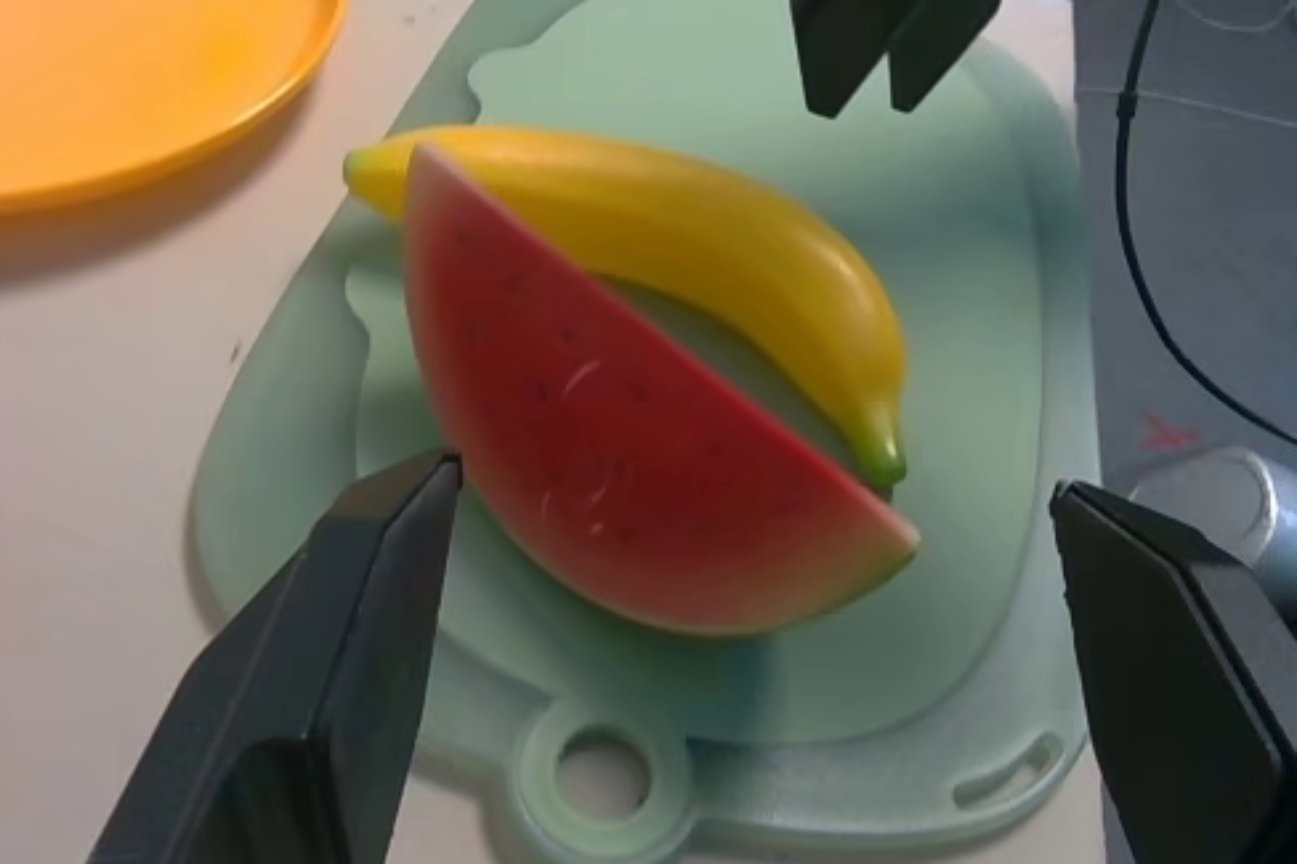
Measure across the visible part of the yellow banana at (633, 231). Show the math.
Real size ≈ 12.3 cm
Edge pixels: (445, 128), (901, 379)
Size in the image = √((901 - 445)² + (379 - 128)²) = 521 px
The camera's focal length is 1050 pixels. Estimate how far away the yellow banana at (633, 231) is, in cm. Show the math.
Distance = focal length × real size / size in the image = 1050 × 12.3 / 521 = 24.8 cm
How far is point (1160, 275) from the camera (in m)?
1.669
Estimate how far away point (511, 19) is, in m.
0.344
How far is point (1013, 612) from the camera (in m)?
0.233
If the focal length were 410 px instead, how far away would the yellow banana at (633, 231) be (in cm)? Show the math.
Distance = focal length × real size / size in the image = 410 × 12.3 / 521 = 9.7 cm
